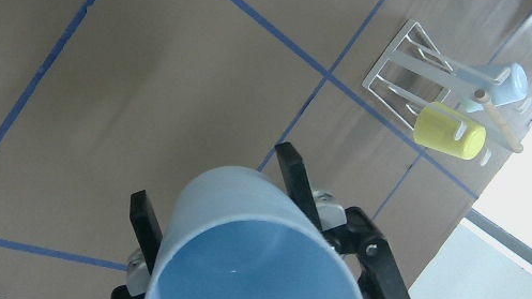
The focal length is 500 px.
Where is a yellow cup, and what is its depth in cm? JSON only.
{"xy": [439, 123], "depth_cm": 76.9}
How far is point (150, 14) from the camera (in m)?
0.560
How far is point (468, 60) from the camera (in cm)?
95.7
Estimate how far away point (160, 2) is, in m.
0.561
